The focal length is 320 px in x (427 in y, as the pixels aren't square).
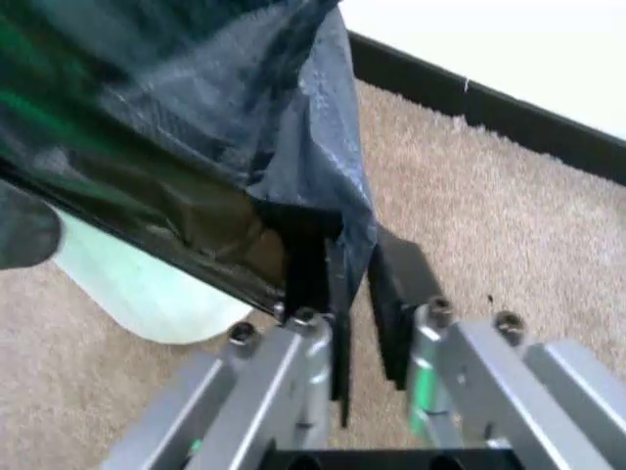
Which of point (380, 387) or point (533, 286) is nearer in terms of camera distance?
point (380, 387)

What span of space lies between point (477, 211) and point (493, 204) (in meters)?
0.030

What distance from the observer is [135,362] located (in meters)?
0.278

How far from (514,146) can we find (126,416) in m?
0.578

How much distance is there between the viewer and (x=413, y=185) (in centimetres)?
43.9

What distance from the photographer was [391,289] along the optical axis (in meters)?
0.097

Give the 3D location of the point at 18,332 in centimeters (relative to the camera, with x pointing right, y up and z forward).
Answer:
(-25.6, -6.2, 27.3)

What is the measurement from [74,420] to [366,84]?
0.478 meters

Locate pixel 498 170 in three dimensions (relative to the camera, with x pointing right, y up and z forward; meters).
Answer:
(0.284, 0.076, 0.473)

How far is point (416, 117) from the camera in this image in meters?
0.493

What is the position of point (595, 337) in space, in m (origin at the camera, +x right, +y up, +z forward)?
(0.346, -0.090, 0.378)

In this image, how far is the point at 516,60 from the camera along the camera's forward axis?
1.421 ft

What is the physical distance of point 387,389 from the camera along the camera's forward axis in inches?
12.40

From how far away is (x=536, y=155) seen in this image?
0.496m

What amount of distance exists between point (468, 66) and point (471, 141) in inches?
3.35

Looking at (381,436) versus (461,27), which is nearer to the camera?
(381,436)

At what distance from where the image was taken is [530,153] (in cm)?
49.6

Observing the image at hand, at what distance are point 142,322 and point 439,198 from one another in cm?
37.7

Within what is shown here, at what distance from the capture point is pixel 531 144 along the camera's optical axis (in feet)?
1.628

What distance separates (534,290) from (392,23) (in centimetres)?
32.8

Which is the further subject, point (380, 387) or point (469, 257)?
point (469, 257)
